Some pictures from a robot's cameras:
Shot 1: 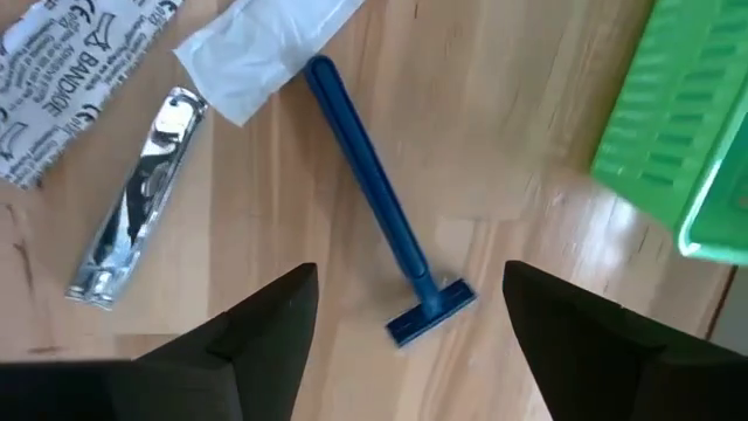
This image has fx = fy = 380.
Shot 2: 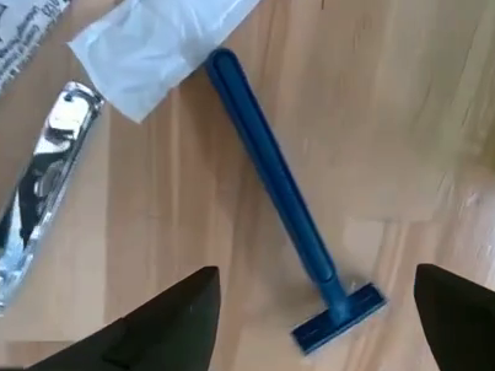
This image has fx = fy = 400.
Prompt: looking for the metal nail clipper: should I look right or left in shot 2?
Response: Left.

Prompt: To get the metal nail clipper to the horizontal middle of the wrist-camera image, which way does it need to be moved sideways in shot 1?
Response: Right.

